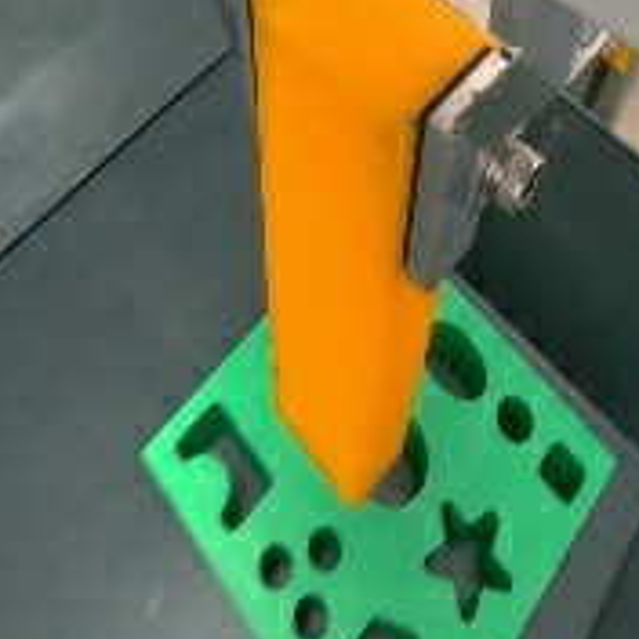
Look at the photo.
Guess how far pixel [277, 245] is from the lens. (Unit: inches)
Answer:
7.1 in
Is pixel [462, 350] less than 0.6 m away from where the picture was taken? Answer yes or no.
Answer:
Yes
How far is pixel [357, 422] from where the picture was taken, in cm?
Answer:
20.1 cm
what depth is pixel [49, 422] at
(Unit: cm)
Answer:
44.5 cm
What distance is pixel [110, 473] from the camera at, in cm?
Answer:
43.2 cm
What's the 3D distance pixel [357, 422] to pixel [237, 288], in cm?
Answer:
30.3 cm
